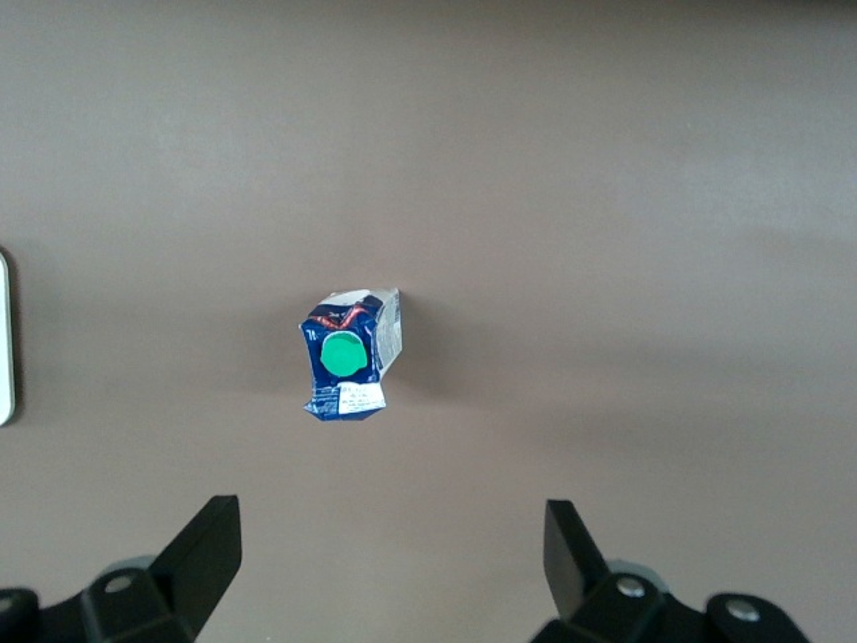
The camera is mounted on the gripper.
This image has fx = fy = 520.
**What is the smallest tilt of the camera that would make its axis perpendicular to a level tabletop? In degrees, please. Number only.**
10

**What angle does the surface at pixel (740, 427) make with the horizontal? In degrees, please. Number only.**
0

